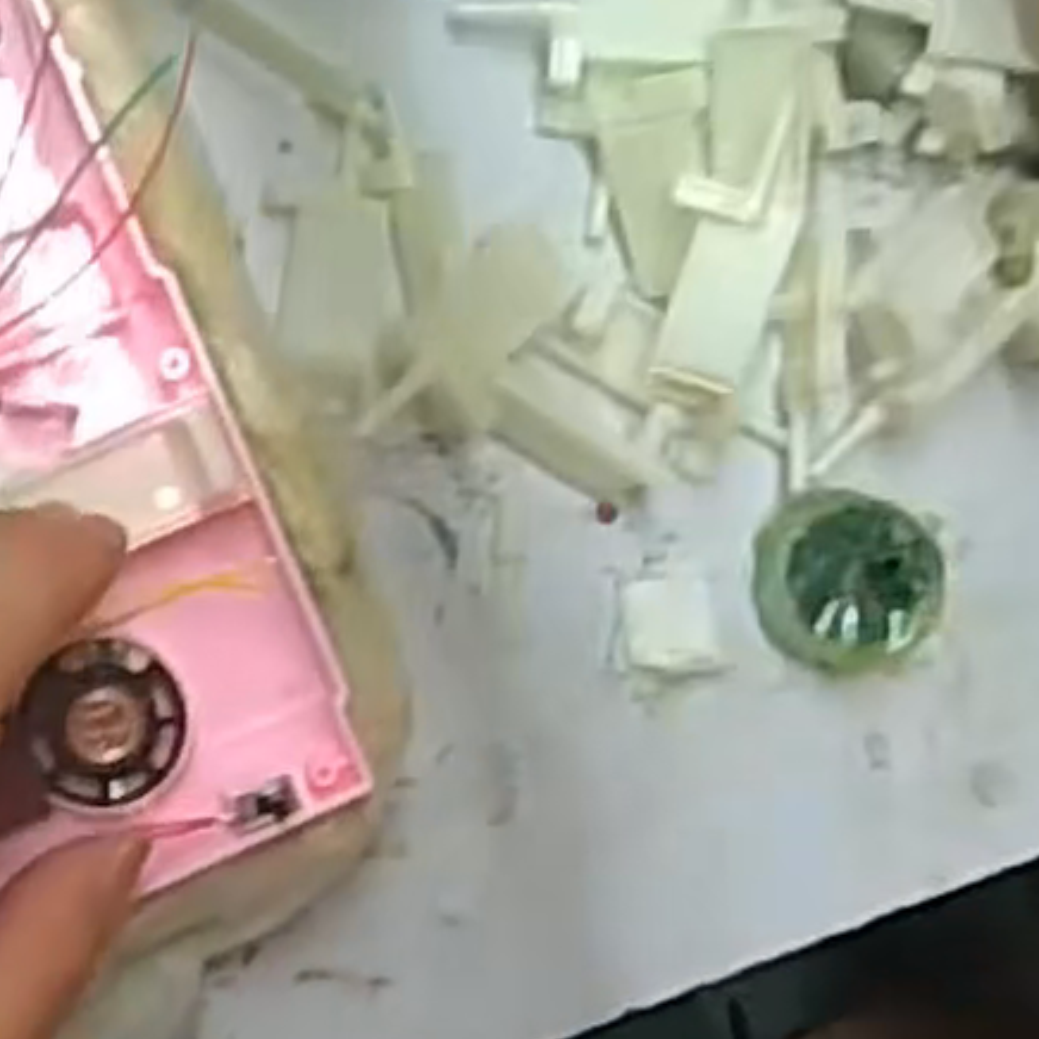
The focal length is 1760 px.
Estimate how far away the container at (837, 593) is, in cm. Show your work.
Edge pixels: (751, 582), (946, 582)
Actual size ≈ 3.8 cm
Size in pixels = 946 − 751 = 195 px
Distance from the camera = focal length × actual size ÷ size in pixels = 1760 × 3.8 ÷ 195 = 34.3 cm
